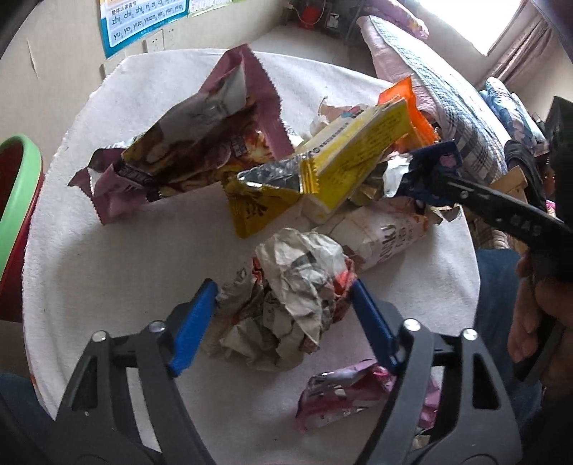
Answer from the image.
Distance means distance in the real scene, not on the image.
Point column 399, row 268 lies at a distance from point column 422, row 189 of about 8 centimeters.
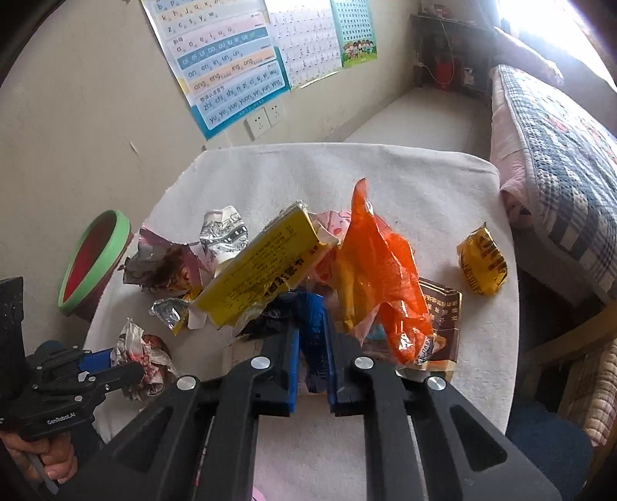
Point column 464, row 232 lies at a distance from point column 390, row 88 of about 163 centimeters.
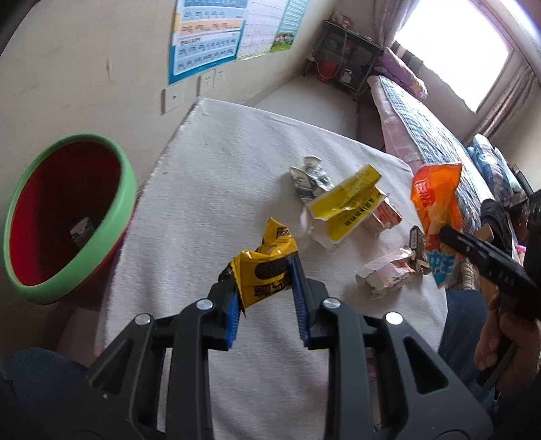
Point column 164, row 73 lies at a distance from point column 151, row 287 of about 55 centimeters.
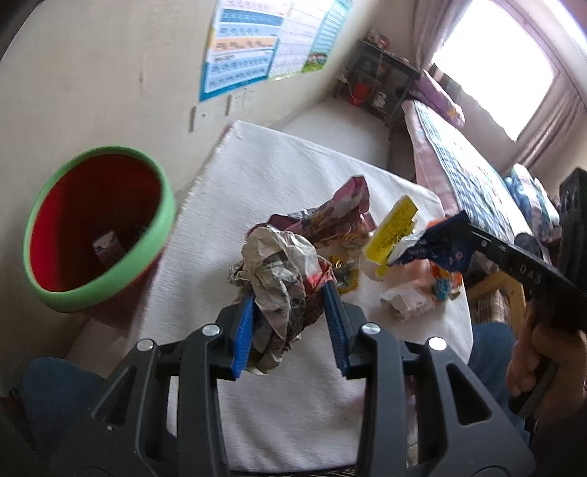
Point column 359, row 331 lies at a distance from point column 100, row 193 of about 42 centimeters.
